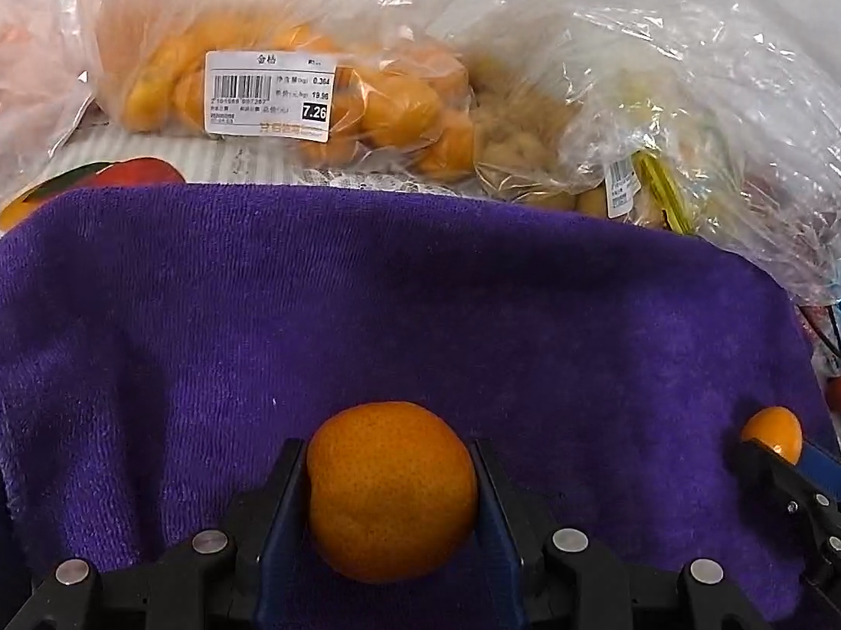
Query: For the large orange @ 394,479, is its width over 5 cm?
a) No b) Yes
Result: a) No
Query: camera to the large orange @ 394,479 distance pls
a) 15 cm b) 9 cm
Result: b) 9 cm
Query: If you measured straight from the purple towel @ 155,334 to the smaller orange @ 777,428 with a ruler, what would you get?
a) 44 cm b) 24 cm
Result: b) 24 cm
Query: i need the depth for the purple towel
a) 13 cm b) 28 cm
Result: a) 13 cm
